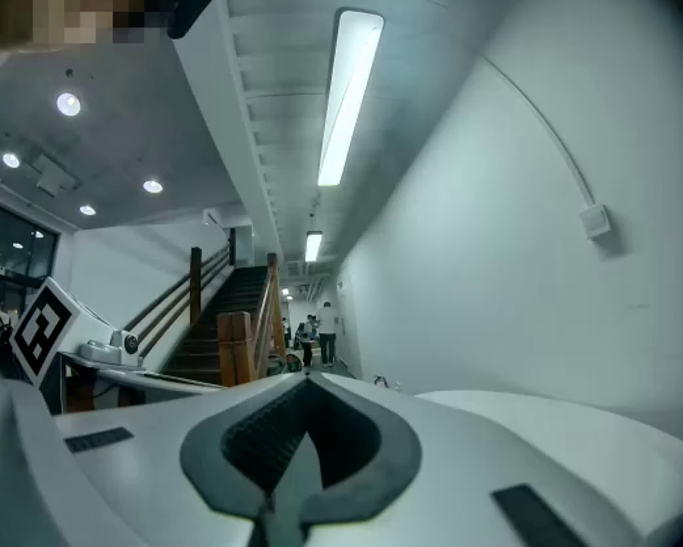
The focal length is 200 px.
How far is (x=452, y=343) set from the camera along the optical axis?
1.150 m

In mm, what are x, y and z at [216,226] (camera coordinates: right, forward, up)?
(-3292, 4598, 1295)

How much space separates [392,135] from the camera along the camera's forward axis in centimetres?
150.8

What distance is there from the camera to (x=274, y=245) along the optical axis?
3142mm

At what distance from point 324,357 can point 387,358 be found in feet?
11.201

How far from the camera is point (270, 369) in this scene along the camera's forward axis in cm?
221.1

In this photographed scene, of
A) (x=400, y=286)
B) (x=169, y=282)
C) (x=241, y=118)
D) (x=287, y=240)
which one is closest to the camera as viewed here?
(x=241, y=118)

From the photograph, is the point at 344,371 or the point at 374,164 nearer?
the point at 374,164

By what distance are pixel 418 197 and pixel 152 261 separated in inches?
119.98

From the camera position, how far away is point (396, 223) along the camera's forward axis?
173.1 cm

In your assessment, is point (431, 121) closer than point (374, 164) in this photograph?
Yes

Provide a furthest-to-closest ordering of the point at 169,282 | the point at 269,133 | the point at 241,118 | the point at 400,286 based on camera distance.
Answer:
the point at 169,282
the point at 400,286
the point at 269,133
the point at 241,118

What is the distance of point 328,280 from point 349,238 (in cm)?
245.6

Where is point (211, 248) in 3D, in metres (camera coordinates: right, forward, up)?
(-3.043, 4.064, 0.612)

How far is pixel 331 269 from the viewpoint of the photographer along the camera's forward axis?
16.974ft

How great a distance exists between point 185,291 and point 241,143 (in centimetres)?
260.5

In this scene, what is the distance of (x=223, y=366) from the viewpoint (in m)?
0.894

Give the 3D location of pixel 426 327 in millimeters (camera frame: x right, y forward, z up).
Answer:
(645, 1429, -397)

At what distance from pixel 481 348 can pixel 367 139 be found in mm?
1747

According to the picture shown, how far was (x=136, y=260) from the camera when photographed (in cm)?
158.3

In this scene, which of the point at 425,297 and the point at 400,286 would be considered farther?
the point at 400,286

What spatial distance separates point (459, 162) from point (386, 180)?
916 millimetres

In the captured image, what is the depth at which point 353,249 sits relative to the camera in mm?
3136
